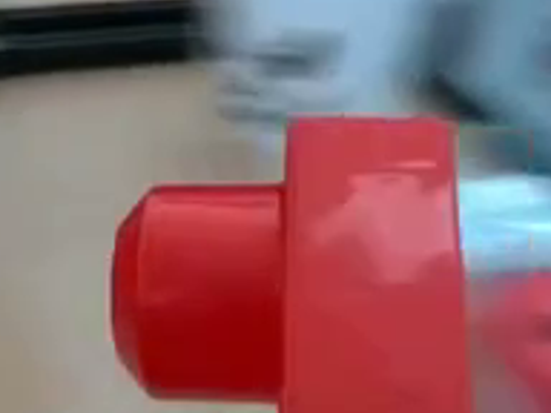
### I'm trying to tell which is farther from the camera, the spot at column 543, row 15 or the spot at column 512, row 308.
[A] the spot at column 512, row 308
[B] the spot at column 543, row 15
[B]

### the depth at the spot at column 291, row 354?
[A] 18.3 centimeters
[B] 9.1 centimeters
[B]

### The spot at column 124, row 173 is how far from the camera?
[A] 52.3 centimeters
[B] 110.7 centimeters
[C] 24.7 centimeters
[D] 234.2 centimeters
[A]

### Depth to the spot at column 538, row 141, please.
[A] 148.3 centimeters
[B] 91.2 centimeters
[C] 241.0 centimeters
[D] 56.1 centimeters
[D]

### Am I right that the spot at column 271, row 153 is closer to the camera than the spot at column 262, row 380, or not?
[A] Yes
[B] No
[B]

